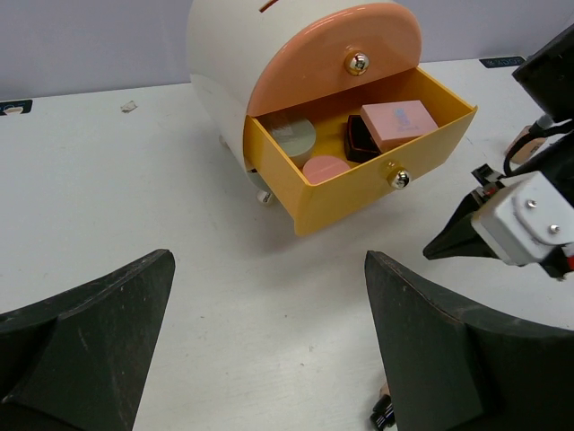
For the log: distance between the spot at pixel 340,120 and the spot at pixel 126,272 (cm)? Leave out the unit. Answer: 37.6
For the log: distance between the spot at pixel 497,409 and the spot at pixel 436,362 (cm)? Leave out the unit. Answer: 1.9
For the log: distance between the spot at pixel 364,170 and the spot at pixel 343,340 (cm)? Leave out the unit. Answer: 19.6
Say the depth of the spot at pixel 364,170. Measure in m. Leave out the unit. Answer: 0.317
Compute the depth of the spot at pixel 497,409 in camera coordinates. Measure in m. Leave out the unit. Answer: 0.063
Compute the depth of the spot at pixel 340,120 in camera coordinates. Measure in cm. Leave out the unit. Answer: 44.0
